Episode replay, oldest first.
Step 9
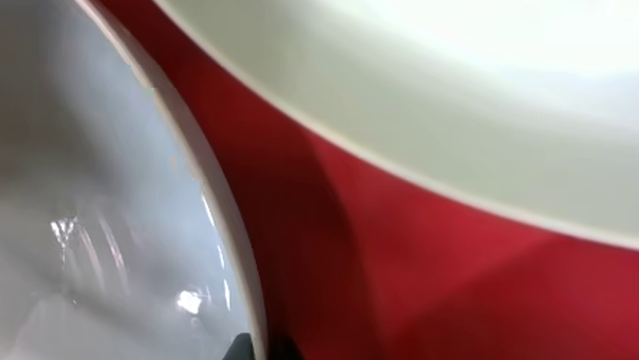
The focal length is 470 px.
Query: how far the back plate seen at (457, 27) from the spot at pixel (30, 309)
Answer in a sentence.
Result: The back plate seen at (457, 27) and the spot at pixel (30, 309) are 11.9 cm apart.
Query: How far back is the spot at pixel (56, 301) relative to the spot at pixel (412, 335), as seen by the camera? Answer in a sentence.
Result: The extra depth of the spot at pixel (56, 301) over the spot at pixel (412, 335) is 2.2 cm.
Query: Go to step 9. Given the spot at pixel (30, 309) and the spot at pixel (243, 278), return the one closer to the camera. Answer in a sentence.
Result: Measured from the camera, the closer of the spot at pixel (30, 309) and the spot at pixel (243, 278) is the spot at pixel (243, 278).
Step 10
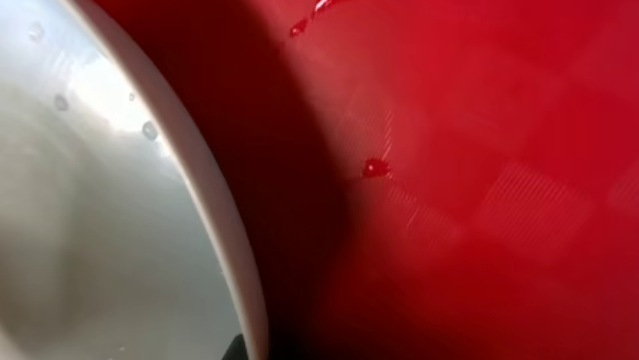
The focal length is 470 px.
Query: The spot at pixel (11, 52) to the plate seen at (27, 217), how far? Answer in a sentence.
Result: The actual distance between the spot at pixel (11, 52) and the plate seen at (27, 217) is close to 4.0 cm.
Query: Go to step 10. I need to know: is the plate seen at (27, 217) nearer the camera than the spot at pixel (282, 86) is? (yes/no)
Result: no
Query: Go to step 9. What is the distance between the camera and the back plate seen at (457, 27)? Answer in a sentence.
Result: Measured from the camera, the back plate seen at (457, 27) is 7.2 cm away.
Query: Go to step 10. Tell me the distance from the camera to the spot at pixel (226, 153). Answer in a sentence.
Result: The spot at pixel (226, 153) lies at roughly 9.1 cm from the camera.
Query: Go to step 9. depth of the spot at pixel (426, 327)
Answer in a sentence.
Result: The camera sees the spot at pixel (426, 327) at a depth of 8.8 cm.
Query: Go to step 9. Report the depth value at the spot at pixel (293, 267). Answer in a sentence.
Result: The spot at pixel (293, 267) lies at roughly 9.2 cm from the camera.
